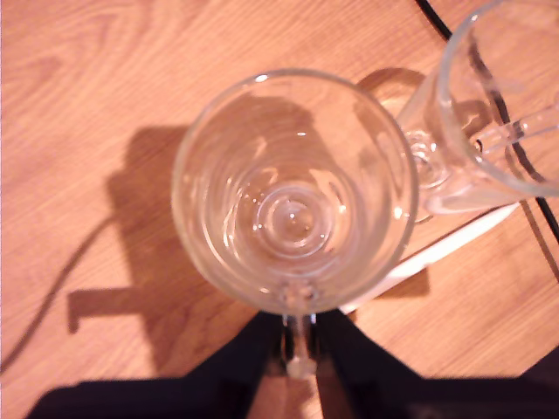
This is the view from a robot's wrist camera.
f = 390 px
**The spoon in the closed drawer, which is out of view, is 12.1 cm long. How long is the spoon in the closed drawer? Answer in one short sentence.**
The spoon in the closed drawer is 12.1 cm long.

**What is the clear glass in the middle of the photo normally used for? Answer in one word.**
Drinking

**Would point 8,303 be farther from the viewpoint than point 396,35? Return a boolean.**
false

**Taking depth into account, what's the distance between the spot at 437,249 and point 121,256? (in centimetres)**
16.8 centimeters

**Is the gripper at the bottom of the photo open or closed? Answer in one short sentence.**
The gripper looks closed around the handle between its fingers.

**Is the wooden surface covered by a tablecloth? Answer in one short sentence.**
No, the wooden surface is bare of any tablecloth.

